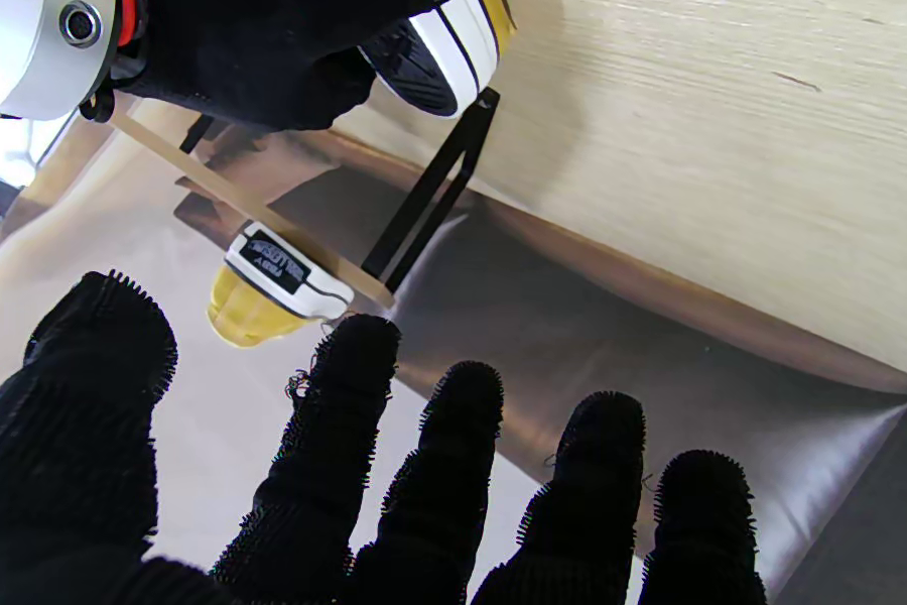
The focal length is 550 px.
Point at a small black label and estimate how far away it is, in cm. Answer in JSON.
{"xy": [263, 251], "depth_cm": 32.3}
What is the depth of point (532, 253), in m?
0.555
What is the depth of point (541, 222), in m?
0.559
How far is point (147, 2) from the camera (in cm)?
19.4
